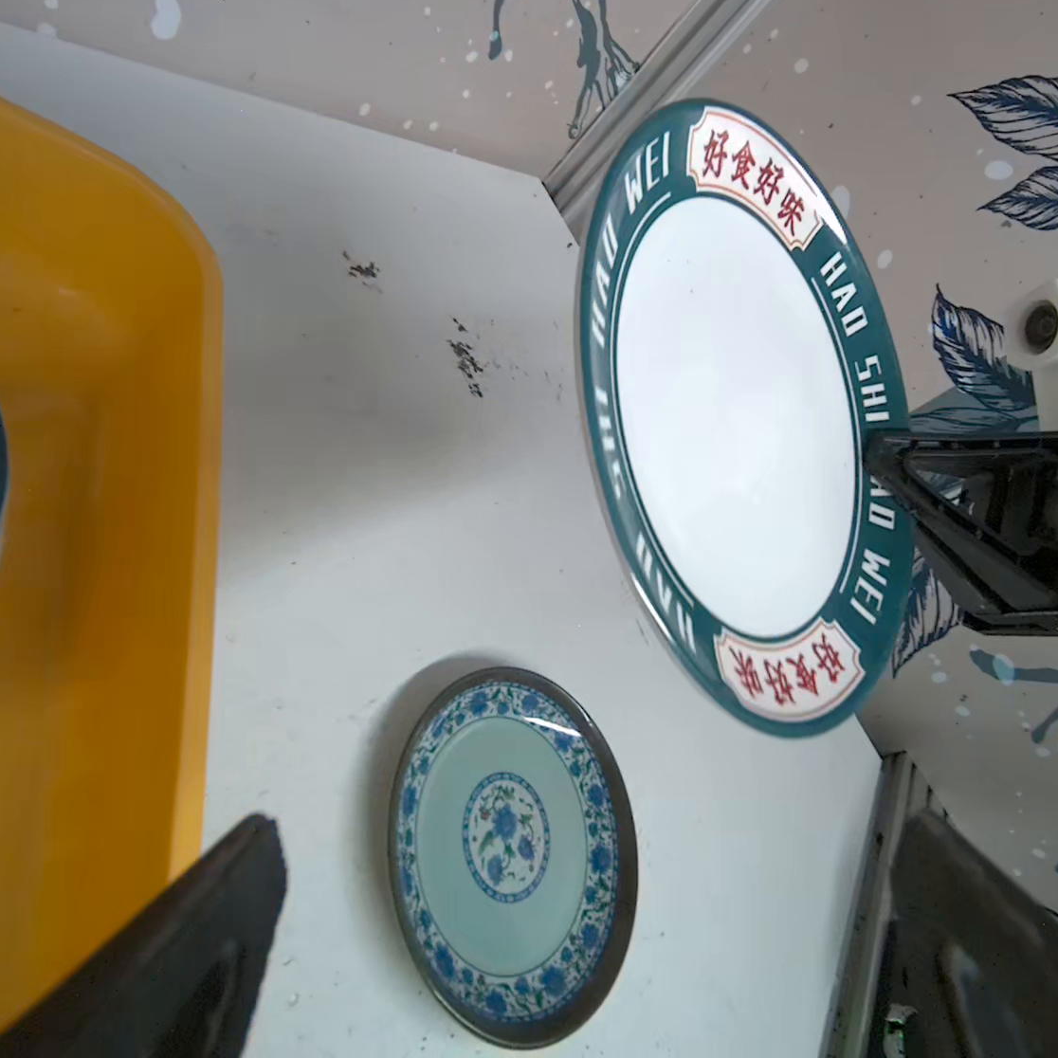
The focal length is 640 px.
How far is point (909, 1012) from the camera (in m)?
0.449
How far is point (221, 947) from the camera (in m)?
0.079
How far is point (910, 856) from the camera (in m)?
0.090
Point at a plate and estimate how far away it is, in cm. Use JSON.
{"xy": [738, 364], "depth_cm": 20.6}
